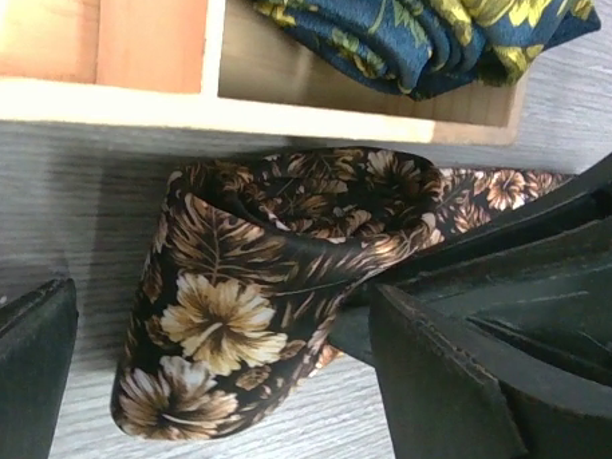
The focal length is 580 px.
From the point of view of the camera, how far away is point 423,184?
0.538 feet

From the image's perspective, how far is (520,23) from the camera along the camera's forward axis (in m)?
0.129

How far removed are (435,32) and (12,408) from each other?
11.6 centimetres

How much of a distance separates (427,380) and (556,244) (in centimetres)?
5.4

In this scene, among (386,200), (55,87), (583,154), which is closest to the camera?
(55,87)

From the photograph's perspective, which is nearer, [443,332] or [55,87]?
[55,87]

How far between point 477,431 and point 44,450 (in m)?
0.088

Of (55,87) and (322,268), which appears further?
(322,268)

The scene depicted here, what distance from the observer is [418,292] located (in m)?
0.152

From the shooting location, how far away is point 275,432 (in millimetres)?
213

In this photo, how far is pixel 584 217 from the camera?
159 millimetres

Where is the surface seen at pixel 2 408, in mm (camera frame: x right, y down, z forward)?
(-53, 32, 96)

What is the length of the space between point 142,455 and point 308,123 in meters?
0.117

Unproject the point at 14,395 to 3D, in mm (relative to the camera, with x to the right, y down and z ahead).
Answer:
(-54, 31, 101)

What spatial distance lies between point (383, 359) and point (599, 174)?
0.251 feet

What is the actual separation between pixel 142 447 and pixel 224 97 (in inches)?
4.26

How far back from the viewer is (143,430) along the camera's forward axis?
0.136 meters

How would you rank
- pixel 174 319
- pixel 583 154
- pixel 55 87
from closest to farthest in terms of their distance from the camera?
pixel 55 87 < pixel 174 319 < pixel 583 154

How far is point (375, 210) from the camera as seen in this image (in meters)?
0.155

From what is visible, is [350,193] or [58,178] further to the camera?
[350,193]

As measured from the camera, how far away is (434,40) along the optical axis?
135 millimetres

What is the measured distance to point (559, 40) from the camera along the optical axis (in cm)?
16.5

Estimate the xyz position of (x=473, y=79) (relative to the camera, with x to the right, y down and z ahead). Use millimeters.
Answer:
(43, -40, 159)
